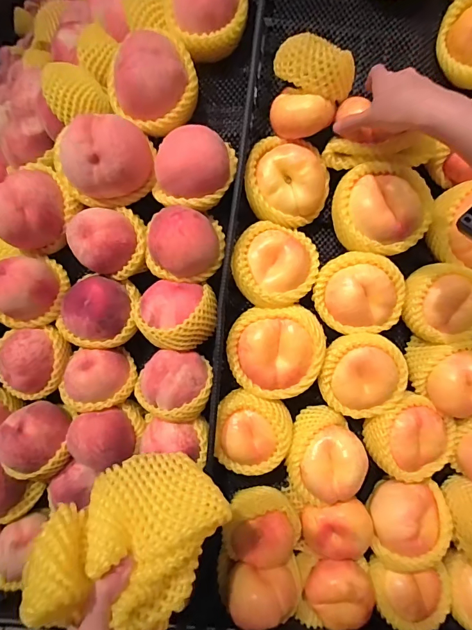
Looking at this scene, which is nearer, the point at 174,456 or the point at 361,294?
the point at 174,456

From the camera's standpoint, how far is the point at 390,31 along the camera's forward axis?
474mm

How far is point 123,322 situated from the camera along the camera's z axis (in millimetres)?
462

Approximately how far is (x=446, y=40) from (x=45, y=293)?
57.0cm

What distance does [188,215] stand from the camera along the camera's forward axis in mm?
431

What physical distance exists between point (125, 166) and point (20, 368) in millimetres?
264

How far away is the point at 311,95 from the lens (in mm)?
415

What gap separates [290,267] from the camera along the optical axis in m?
0.44

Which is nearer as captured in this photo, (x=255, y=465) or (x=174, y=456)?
(x=174, y=456)

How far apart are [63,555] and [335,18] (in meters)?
0.63

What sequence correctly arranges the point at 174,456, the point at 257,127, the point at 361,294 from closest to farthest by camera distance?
the point at 174,456 → the point at 361,294 → the point at 257,127

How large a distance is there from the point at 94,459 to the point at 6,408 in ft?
0.50

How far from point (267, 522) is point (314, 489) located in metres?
0.07

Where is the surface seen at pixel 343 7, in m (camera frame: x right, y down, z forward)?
(0.134, -0.384, 0.476)

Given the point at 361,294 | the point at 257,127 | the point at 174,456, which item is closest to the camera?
the point at 174,456

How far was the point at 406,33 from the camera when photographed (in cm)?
47.3

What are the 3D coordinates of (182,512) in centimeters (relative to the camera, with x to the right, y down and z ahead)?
(-4.1, 15.3, 29.5)

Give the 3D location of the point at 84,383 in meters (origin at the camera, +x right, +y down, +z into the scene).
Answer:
(-0.178, 0.081, 0.450)

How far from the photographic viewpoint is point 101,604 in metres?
0.27

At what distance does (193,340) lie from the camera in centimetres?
45.7

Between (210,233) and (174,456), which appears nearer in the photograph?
(174,456)

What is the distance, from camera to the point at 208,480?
12.64 inches

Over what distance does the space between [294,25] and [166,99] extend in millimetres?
193
